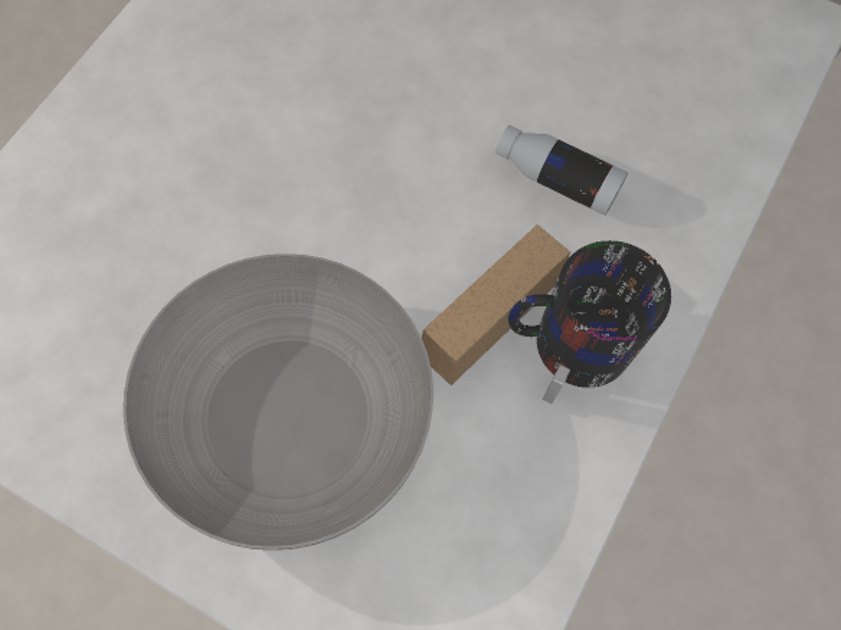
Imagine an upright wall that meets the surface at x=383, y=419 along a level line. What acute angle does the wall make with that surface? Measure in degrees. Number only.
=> 57
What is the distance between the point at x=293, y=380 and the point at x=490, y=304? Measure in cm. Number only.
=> 18.6
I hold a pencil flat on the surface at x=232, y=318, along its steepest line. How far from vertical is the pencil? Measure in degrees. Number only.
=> 50
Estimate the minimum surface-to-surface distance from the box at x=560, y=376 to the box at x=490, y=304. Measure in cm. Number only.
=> 6.0
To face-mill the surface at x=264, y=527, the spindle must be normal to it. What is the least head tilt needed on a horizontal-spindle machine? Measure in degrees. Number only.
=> 47
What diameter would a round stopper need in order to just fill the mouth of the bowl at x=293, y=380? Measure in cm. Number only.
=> 24.4
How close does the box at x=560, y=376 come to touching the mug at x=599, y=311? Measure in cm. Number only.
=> 0.8
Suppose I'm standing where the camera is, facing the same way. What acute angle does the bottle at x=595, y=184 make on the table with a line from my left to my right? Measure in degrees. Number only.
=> 30
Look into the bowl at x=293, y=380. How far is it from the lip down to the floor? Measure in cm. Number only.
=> 6.5
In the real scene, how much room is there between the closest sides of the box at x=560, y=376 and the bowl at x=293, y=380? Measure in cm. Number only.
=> 10.1
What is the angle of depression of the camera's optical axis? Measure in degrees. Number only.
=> 66
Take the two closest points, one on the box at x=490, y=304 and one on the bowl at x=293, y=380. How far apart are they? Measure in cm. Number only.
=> 0.5
